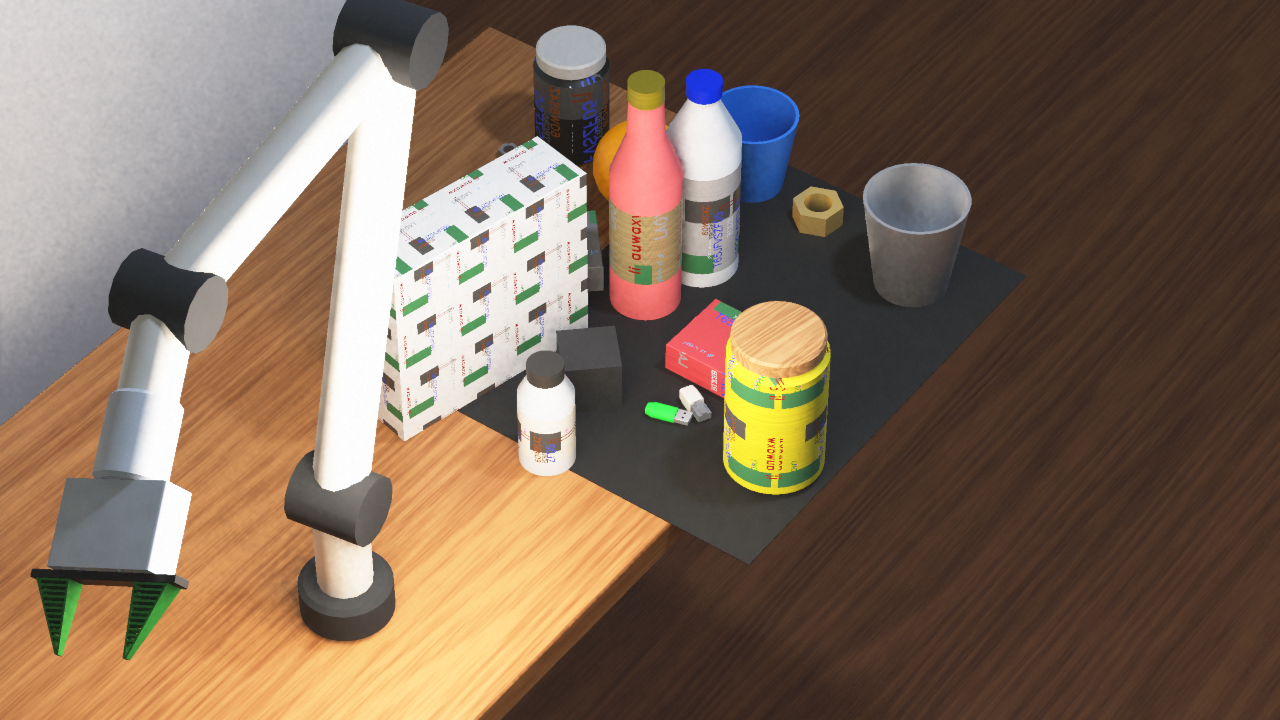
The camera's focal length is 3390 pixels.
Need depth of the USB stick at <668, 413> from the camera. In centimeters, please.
Depth: 273cm.

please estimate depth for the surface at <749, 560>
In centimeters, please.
263cm.

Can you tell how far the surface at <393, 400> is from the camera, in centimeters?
Close to 270cm.

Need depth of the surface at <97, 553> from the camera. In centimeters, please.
It's about 223cm away.

